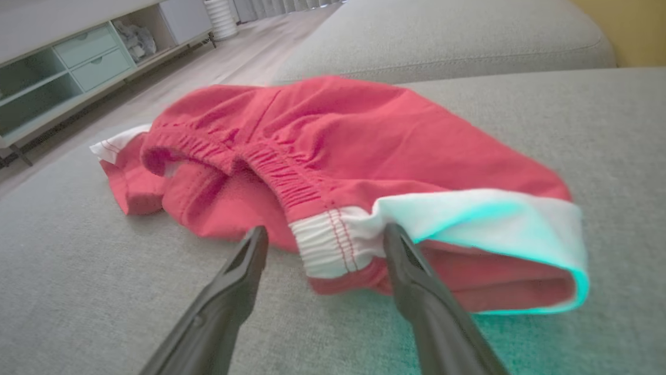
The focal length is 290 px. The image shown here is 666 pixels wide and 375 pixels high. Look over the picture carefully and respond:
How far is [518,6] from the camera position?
1.622 feet

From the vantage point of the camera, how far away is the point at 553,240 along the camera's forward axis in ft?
0.26

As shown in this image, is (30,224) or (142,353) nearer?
(142,353)

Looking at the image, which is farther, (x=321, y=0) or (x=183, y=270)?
(x=321, y=0)

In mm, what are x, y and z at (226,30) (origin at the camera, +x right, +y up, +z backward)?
(-1127, 1660, -3127)

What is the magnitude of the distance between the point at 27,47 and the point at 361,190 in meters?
2.60

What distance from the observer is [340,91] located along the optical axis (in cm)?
16.1

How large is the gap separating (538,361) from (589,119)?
0.522 ft

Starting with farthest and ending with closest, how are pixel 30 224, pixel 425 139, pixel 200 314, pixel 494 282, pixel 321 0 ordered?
pixel 321 0 > pixel 30 224 > pixel 425 139 > pixel 494 282 > pixel 200 314

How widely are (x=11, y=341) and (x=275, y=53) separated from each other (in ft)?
7.45

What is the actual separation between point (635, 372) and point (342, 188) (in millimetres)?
107

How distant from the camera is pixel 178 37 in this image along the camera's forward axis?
2.50 meters

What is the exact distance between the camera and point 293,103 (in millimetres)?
169

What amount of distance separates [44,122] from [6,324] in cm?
215.0

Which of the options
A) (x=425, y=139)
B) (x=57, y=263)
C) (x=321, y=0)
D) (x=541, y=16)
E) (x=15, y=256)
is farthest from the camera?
(x=321, y=0)

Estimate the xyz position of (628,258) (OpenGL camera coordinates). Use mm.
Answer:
(111, -27, -106)

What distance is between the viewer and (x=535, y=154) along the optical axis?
0.528 ft

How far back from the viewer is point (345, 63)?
501mm

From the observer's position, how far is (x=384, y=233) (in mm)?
101

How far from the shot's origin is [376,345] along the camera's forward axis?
0.336ft

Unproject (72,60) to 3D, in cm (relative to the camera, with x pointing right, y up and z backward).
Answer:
(-163.0, 80.1, -174.9)

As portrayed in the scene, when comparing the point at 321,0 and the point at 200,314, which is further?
the point at 321,0

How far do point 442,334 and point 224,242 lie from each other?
130 mm
